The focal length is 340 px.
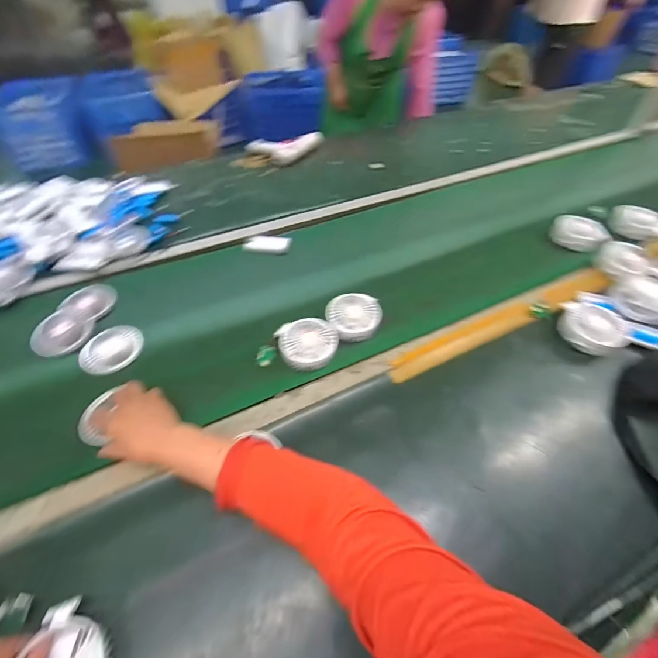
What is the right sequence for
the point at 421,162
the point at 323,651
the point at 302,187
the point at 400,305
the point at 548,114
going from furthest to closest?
the point at 548,114 → the point at 421,162 → the point at 302,187 → the point at 400,305 → the point at 323,651

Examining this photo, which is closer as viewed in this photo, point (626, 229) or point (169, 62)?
point (626, 229)

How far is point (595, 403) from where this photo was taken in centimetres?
53.6

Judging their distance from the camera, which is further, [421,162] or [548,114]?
[548,114]

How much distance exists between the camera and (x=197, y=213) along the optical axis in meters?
0.833

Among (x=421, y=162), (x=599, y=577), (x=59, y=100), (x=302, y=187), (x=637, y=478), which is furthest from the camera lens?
(x=59, y=100)

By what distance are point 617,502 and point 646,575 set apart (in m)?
0.076

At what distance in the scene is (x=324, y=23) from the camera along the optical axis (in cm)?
143.9

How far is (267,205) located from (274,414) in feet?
1.923

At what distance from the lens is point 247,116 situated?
223.0cm

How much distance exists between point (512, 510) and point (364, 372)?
0.873ft

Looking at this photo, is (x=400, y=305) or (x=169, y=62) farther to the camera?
(x=169, y=62)

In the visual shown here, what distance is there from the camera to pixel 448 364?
0.575m

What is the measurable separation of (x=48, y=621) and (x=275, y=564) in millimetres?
232

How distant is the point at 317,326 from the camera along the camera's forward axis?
22.84 inches

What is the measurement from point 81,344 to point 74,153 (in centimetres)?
221.1

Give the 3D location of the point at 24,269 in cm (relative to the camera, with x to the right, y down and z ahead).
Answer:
(-59.4, -11.6, 66.8)

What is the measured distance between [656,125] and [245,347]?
4.659ft

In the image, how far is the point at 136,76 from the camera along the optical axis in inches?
82.77

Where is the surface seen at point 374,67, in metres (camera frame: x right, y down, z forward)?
(0.190, -1.102, 1.429)

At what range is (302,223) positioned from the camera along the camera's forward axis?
2.584ft

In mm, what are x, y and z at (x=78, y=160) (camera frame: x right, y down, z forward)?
(-1553, -1044, 2109)

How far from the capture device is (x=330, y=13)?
1404 millimetres
